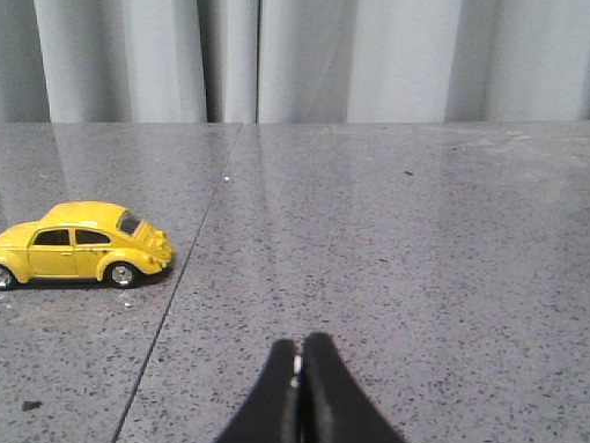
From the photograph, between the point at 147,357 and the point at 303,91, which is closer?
the point at 147,357

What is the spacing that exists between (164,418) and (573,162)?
457 millimetres

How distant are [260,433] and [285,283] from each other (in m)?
0.253

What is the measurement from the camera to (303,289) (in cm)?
32.5

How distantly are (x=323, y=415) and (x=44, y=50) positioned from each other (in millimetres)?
688

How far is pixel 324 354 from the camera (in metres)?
0.102

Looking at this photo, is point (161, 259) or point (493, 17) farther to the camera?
point (493, 17)

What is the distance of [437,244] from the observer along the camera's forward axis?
1.237 ft

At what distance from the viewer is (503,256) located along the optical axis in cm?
36.1

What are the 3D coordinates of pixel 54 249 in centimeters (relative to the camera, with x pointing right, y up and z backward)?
(-13.4, -1.5, -32.0)

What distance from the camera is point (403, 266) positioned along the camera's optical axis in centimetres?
34.9

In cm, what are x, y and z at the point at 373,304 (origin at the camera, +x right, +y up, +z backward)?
(4.2, -4.5, -30.9)

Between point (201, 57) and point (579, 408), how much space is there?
0.558m

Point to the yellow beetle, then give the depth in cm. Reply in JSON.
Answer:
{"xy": [75, 245], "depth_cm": 31.9}

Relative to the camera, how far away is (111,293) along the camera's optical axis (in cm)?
32.3

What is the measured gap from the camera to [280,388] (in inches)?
3.54

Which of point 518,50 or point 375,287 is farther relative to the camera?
point 518,50

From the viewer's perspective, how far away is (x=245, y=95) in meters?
0.672
